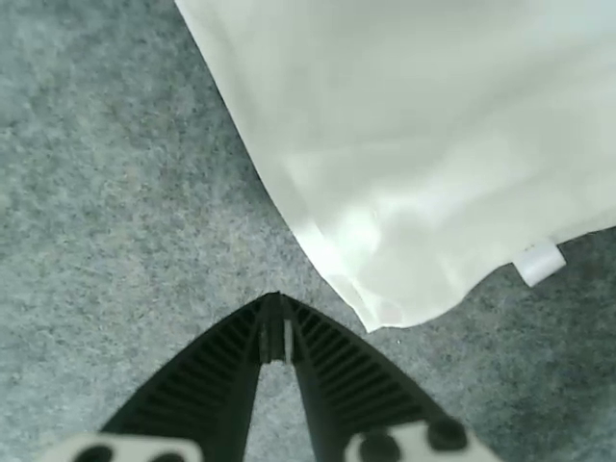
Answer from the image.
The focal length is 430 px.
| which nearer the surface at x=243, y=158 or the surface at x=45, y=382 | The surface at x=243, y=158 |
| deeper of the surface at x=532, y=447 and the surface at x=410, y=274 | The surface at x=532, y=447 |
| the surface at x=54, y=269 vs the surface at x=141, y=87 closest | The surface at x=141, y=87 |
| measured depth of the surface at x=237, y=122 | 13.1 cm |
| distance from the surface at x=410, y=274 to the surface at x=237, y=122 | 8.1 cm |
